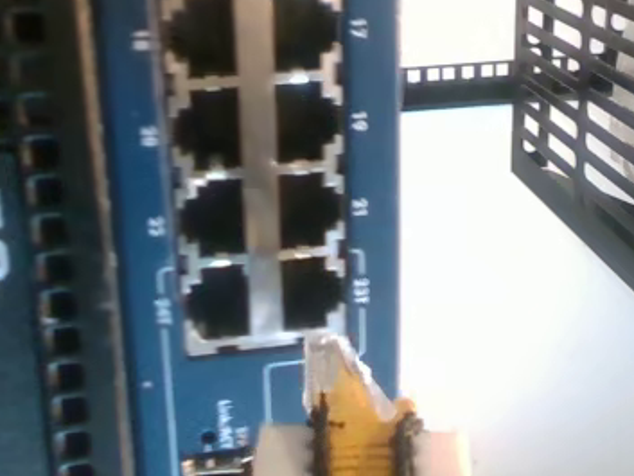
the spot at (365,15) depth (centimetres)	15.4
